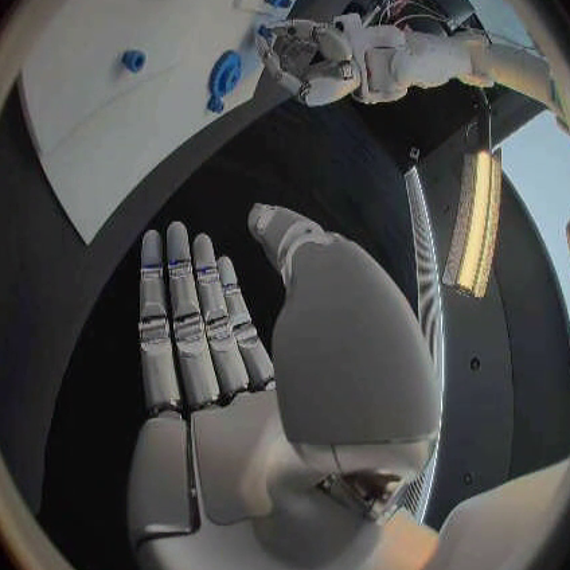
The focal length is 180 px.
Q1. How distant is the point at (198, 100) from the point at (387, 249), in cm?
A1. About 179.8 cm

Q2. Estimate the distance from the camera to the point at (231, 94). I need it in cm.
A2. About 24.9 cm

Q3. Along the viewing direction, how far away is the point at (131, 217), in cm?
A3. About 19.8 cm

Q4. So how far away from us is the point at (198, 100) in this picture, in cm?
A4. About 17.9 cm

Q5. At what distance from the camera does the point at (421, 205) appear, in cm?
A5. About 217.0 cm

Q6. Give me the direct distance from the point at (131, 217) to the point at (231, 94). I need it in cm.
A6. About 24.0 cm

